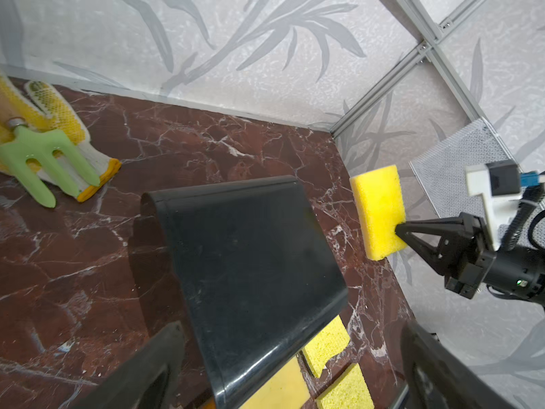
- If a robot misplaced the yellow-dotted glove onto the bright yellow sponge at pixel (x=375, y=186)'s location, which direction in the image fixes it, left or right?
= left
- Suppose the picture is spun 180°: on which side of the bright yellow sponge does the yellow-dotted glove land, left or right?
= right
